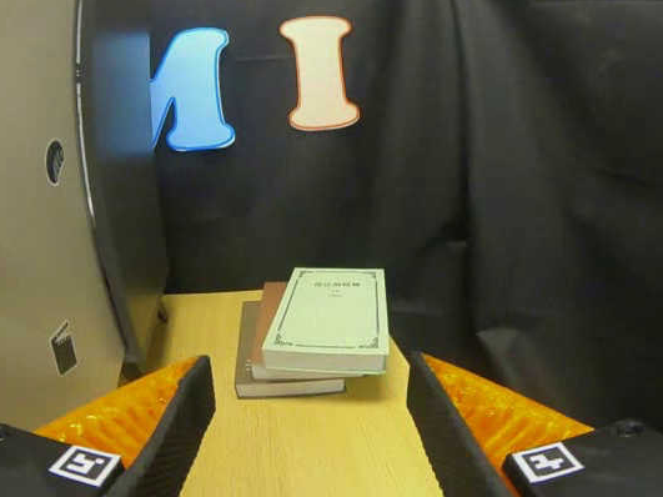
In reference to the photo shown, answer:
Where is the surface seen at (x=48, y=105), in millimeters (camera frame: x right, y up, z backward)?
(-240, 129, -254)

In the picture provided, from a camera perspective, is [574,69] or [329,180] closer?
[574,69]

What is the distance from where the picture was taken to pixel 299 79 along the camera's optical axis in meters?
0.762

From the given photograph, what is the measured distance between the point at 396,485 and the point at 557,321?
0.560 metres

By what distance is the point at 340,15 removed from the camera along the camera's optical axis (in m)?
0.749

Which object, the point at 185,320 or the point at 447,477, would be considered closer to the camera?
the point at 447,477

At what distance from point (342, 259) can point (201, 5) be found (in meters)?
0.716

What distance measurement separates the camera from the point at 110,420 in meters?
0.096

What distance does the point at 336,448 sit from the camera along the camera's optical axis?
0.457m

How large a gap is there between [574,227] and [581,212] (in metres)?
0.037

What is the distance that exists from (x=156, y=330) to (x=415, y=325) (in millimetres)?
621

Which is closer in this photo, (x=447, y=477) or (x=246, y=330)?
(x=447, y=477)

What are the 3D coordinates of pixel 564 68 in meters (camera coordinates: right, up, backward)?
(0.464, 0.374, -0.602)

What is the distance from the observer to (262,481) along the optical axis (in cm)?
40.9

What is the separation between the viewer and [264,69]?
73.5 centimetres

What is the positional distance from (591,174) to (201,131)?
0.766 m

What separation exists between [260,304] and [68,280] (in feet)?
1.573

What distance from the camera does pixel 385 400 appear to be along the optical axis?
1.736 feet

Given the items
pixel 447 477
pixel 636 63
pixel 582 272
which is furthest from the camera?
pixel 582 272

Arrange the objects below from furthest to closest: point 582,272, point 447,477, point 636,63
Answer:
1. point 582,272
2. point 636,63
3. point 447,477

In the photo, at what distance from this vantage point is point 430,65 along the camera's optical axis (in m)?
0.793

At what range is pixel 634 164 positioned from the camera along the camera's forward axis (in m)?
0.545

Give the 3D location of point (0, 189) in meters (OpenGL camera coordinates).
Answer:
(-0.215, 0.035, -0.191)
